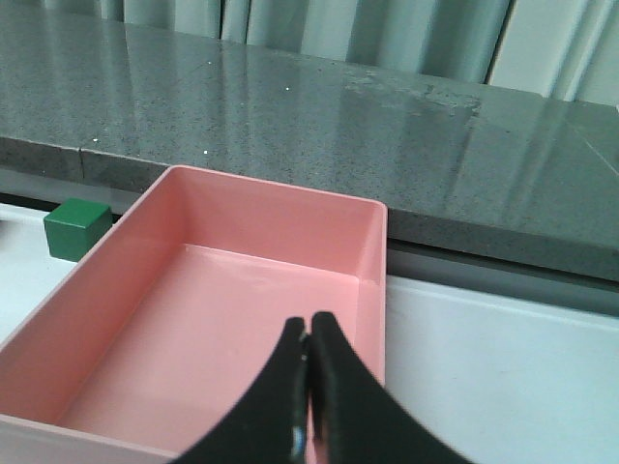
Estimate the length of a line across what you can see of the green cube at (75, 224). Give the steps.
True size: about 7.1 cm
Opposite edges: (49, 251), (97, 203)
Size in the image = sqrt((97 - 49)^2 + (251 - 203)^2) = 68 px
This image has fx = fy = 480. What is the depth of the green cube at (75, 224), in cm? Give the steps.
Depth = focal length * true size / size in the image = 480 * 7.1 / 68 = 50.1 cm
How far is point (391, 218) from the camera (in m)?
0.527
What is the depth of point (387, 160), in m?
0.631
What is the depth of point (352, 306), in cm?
51.3
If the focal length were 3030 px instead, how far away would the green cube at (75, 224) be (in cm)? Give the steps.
Depth = focal length * true size / size in the image = 3030 * 7.1 / 68 = 316.4 cm
